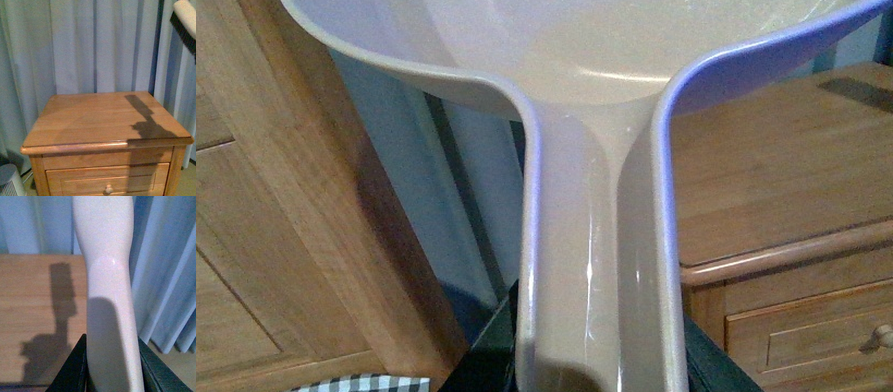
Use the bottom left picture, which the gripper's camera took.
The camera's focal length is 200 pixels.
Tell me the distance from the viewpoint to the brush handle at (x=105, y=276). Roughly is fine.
~4in
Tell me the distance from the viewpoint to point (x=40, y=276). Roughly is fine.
~20in
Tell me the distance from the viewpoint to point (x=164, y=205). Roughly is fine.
~20in
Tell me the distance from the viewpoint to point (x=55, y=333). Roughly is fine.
~14in
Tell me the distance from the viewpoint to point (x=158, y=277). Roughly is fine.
~27in
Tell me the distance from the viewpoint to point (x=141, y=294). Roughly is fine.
~29in
